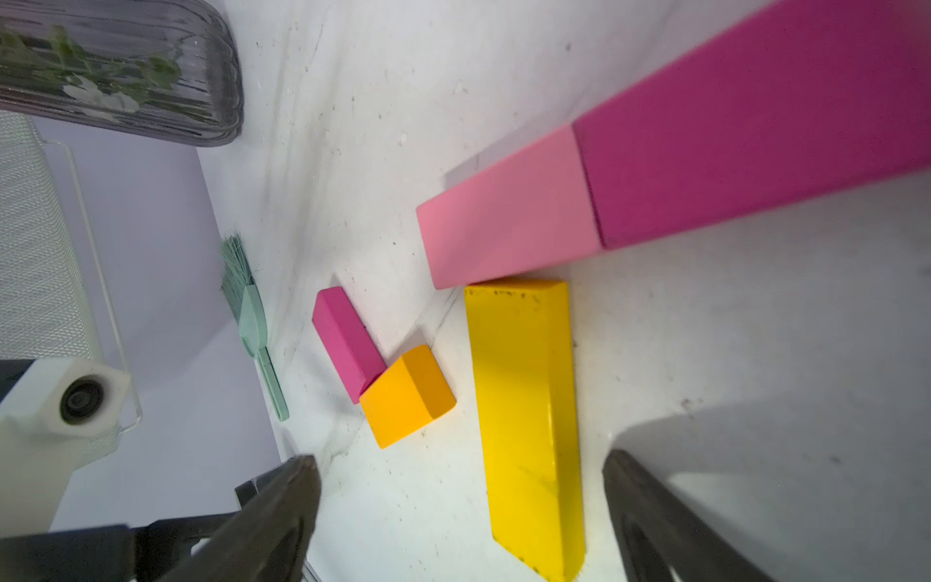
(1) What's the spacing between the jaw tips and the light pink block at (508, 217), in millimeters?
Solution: 69 millimetres
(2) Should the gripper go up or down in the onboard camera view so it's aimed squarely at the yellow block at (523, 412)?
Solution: up
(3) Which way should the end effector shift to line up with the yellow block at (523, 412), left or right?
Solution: right
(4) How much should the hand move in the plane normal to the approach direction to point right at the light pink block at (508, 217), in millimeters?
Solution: right by 12 millimetres and up by 64 millimetres
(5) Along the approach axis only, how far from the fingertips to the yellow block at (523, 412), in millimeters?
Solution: 10 millimetres
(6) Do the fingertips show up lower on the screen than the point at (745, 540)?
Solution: no
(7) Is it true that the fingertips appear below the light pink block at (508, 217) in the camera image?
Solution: yes
